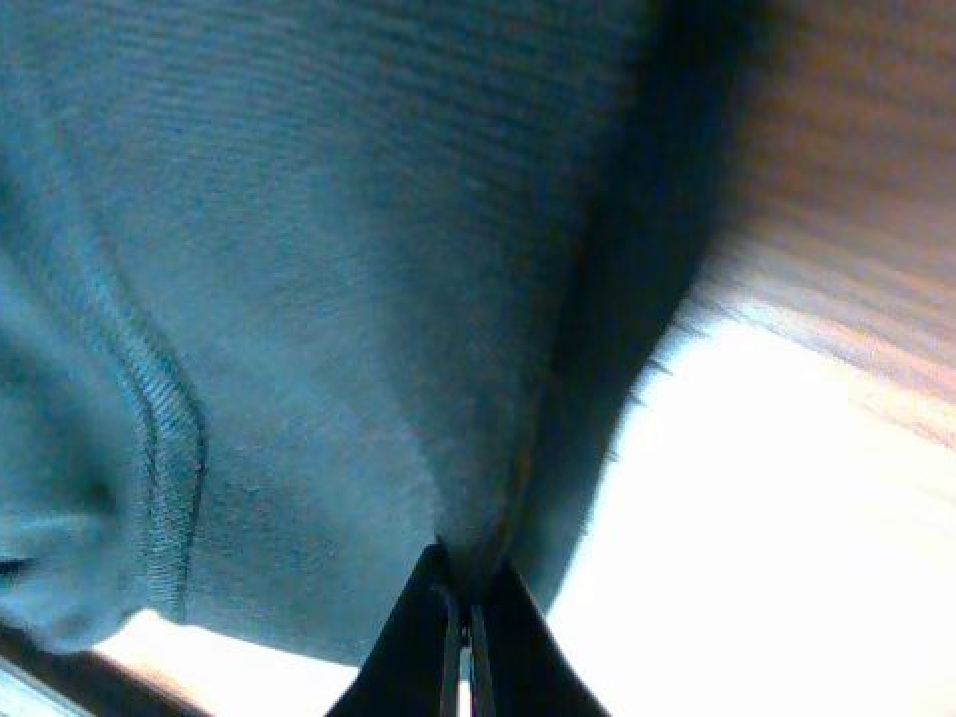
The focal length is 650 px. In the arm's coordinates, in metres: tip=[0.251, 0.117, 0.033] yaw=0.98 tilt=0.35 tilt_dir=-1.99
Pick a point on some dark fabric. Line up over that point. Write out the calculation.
Dark fabric: pixel (230, 226)
Where the gripper would land: (538, 424)
Gap right in the image ≈ -0.067 m
Gap up in the image ≈ 0.036 m
Image right, in the arm's axes = (cos(yaw), sin(yaw)) = (cos(0.98), sin(0.98)) = (0.557, 0.830)
Image up, in the arm's axes = (-sin(yaw), cos(yaw)) = (-0.830, 0.557)
Move = gap right × image right + gap up × image up = -0.067 × (0.557, 0.830) + 0.036 × (-0.830, 0.557) = (-0.067, -0.036) m
Goal = tip + move = (0.251, 0.117) + (-0.067, -0.036) = (0.184, 0.081) m
Length of the move = √((-0.067)² + (-0.036)²) = 0.076 m
Already lined up (within 0.02 m)? 0.076 ≥ 0.02, so no
